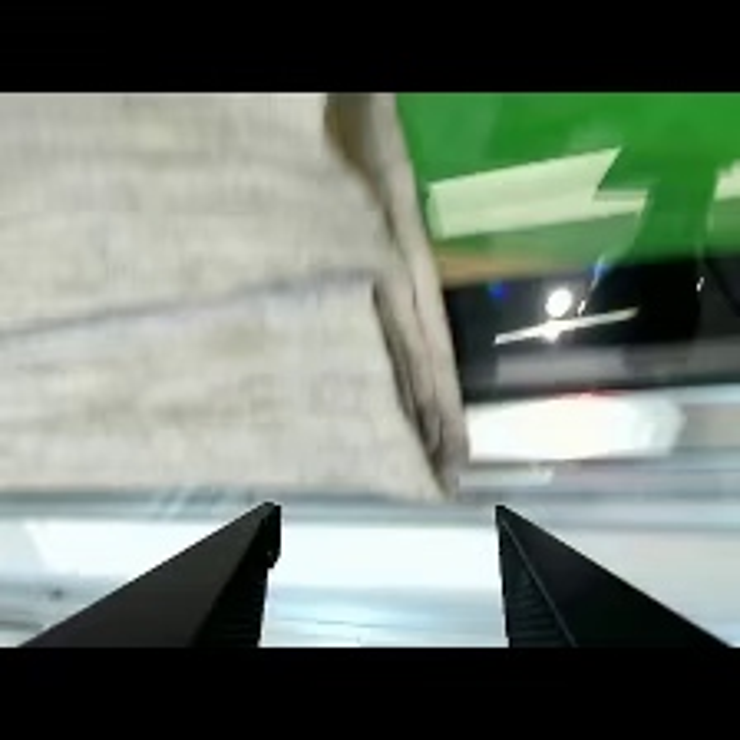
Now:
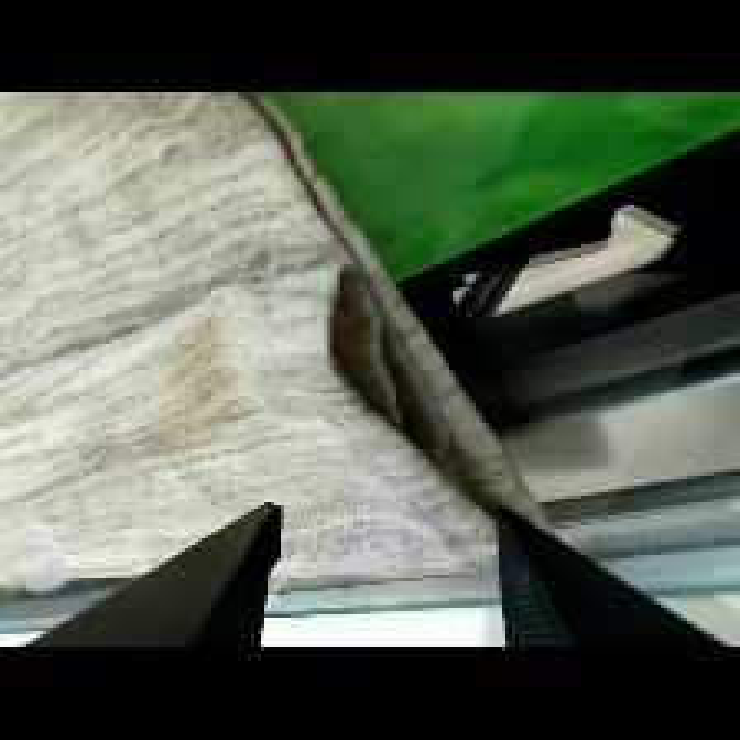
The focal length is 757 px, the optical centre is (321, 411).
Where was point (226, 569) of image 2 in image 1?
on the gripper
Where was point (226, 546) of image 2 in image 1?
on the gripper
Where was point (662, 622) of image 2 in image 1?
on the gripper
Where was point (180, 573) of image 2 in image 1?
on the gripper
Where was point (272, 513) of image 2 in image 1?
on the gripper
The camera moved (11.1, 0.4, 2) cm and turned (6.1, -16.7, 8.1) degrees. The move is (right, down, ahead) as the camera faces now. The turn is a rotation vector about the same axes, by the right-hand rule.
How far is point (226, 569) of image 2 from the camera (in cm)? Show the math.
Match in image 1: it moves with the camera, so can't triangulate
Depth by eye ≈ 13.0 cm
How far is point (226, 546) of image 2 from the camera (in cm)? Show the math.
Match in image 1: it moves with the camera, so can't triangulate
Depth by eye ≈ 13.9 cm
